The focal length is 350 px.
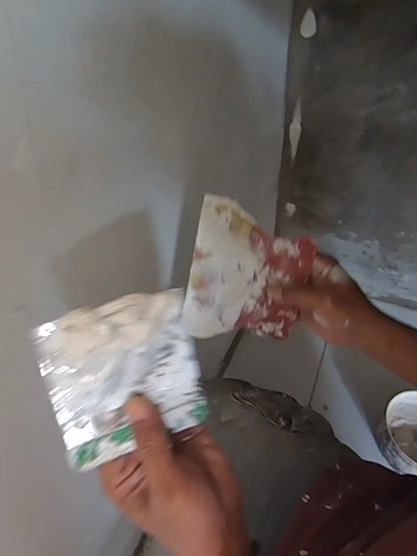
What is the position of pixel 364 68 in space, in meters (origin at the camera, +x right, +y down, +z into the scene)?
(0.339, -0.454, 0.764)

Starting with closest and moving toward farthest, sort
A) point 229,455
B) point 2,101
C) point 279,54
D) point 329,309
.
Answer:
point 2,101, point 329,309, point 229,455, point 279,54

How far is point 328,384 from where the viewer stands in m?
0.94

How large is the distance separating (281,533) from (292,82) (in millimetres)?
887

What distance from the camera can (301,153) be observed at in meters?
0.95

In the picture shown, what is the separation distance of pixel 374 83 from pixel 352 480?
78.8 cm

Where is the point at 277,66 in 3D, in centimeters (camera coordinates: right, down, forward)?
(14.6, -44.4, 73.9)

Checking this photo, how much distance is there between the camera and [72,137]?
0.29 m

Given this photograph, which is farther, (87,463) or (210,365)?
(210,365)

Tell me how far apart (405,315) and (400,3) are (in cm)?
83.2

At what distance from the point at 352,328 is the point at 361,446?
0.64m

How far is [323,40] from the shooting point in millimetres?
763

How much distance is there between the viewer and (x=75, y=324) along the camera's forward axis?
227 mm

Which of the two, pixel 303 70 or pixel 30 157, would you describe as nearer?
pixel 30 157

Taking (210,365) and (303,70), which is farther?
(210,365)

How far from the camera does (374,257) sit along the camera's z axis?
3.518 ft

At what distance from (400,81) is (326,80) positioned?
15.4 cm

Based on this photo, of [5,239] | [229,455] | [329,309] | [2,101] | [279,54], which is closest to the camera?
[2,101]

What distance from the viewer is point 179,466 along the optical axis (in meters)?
0.24

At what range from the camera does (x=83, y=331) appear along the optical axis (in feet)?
0.74

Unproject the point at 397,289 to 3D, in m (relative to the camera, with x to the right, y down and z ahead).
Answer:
(0.600, 0.036, 1.119)

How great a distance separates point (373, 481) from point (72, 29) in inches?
25.20

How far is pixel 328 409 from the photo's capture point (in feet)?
3.02
